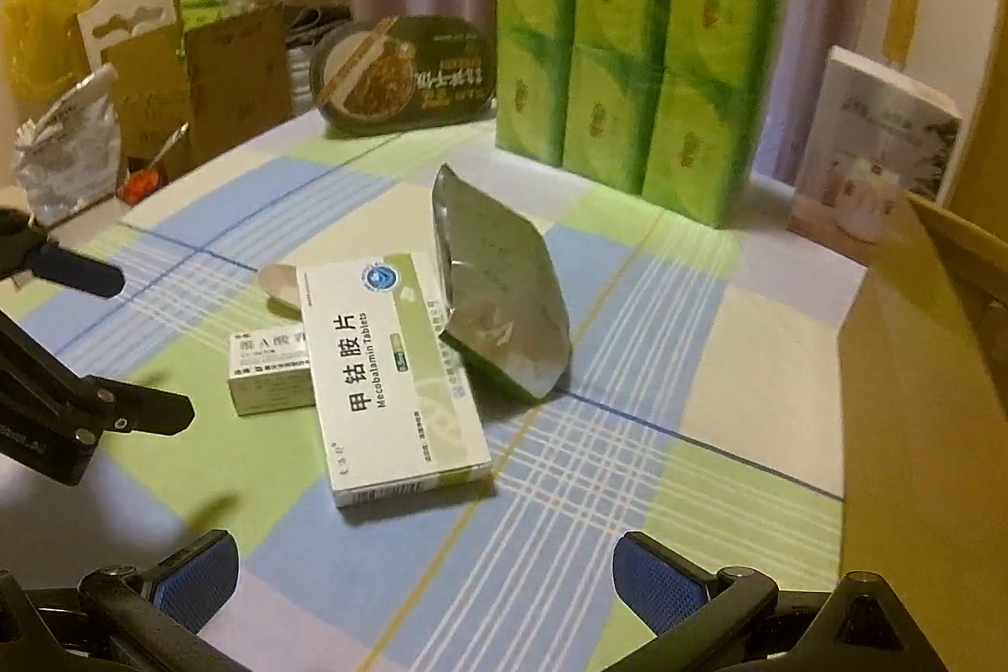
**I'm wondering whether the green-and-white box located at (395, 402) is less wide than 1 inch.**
nope

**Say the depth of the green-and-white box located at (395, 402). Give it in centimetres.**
25.6

